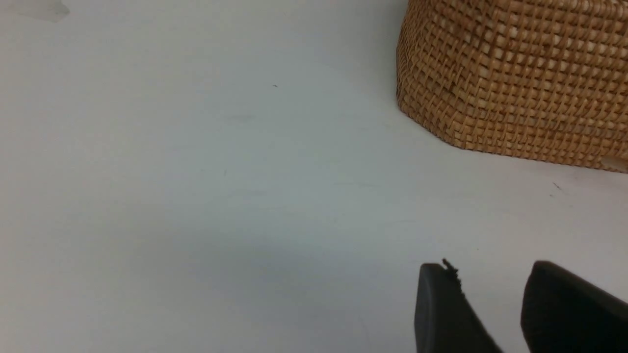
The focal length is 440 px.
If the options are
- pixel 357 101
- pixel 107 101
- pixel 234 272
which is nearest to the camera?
pixel 234 272

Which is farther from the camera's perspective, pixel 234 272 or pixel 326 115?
pixel 326 115

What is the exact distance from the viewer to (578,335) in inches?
3.75

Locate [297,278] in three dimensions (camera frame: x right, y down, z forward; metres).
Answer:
(-0.010, 0.050, 0.228)

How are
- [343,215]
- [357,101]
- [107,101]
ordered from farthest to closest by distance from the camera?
[357,101] → [107,101] → [343,215]

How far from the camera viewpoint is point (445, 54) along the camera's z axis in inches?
11.53

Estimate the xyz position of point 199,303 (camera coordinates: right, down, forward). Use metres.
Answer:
(-0.056, 0.058, 0.211)

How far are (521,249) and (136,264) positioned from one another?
0.21 metres

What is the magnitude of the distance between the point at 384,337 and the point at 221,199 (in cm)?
11.8

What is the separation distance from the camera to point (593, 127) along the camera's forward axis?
301 millimetres

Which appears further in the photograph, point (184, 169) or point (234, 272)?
point (184, 169)

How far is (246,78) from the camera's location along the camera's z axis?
1.146 ft

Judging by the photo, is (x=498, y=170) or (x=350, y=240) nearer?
(x=350, y=240)

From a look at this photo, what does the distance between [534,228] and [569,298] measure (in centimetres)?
19.7

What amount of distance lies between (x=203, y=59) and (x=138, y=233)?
0.583ft

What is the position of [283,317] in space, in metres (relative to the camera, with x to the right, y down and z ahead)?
(-0.016, 0.065, 0.212)

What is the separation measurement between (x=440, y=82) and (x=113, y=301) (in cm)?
23.8

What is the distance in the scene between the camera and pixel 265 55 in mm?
377

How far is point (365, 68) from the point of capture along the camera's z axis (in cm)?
38.5

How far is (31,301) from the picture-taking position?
0.20 meters

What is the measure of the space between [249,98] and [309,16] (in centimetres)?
15.7

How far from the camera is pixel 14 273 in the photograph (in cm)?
20.8

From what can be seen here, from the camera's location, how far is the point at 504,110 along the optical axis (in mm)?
295
